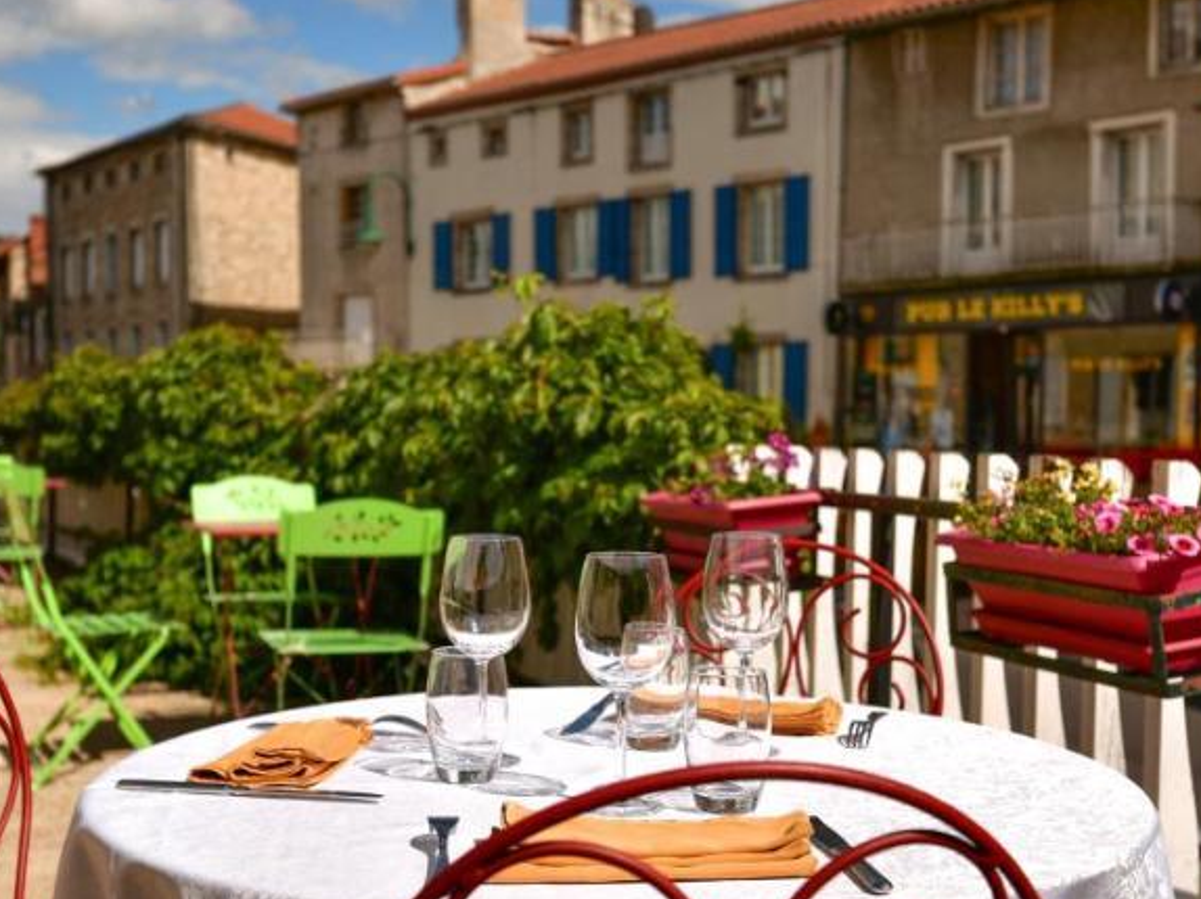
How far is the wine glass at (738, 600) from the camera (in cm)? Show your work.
Endpoints: (743, 531), (743, 655)
Real size ≈ 16.9 cm
Size in the image = 655 - 531 = 124 px
Focal length ≈ 1630 px
Depth = focal length * real size / size in the image = 1630 * 16.9 / 124 = 222.2 cm
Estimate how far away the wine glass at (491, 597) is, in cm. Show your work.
Endpoints: (485, 533), (485, 660)
Real size ≈ 17.4 cm
Size in the image = 660 - 533 = 127 px
Depth = focal length * real size / size in the image = 1630 * 17.4 / 127 = 223.3 cm
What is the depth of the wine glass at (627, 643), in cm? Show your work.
Endpoints: (604, 551), (618, 762)
Real size ≈ 27.4 cm
Size in the image = sqrt((618 - 604)^2 + (762 - 551)^2) = 211 px
Depth = focal length * real size / size in the image = 1630 * 27.4 / 211 = 211.7 cm
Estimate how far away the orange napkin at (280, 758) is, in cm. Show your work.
Endpoints: (196, 766), (364, 747)
Real size ≈ 22.4 cm
Size in the image = sqrt((364 - 196)^2 + (766 - 747)^2) = 169 px
Depth = focal length * real size / size in the image = 1630 * 22.4 / 169 = 216.0 cm
